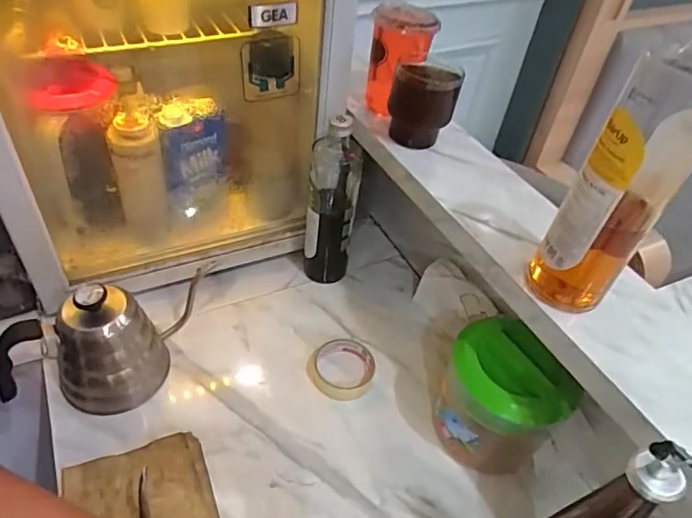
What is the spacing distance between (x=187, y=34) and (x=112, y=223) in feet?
0.901

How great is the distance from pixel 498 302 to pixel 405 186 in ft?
0.669

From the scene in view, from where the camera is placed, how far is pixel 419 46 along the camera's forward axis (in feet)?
2.160

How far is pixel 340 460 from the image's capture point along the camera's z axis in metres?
0.631

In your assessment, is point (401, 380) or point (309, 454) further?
point (401, 380)

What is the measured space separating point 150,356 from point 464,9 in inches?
44.03

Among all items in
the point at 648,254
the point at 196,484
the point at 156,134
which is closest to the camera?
the point at 196,484

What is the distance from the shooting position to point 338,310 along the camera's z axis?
80.7 cm

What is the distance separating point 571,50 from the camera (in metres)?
1.364

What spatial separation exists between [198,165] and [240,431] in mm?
358

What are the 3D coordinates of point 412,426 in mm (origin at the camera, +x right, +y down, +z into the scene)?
(84, 214, 670)

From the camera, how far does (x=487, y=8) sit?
4.342ft

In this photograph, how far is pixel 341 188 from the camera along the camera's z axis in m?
0.745

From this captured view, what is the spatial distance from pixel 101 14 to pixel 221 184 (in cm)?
26.6

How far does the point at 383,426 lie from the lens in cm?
66.6

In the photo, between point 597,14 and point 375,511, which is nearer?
point 375,511

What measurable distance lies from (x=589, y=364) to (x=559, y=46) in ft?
3.957

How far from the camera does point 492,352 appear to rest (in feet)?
1.982

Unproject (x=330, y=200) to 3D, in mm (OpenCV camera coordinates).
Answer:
(-24, -86, 765)

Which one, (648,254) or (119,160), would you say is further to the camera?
(648,254)

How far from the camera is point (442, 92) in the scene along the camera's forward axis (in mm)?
604

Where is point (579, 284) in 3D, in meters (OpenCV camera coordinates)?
(0.212, 0.023, 0.483)

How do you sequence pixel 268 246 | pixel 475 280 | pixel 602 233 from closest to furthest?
1. pixel 602 233
2. pixel 475 280
3. pixel 268 246
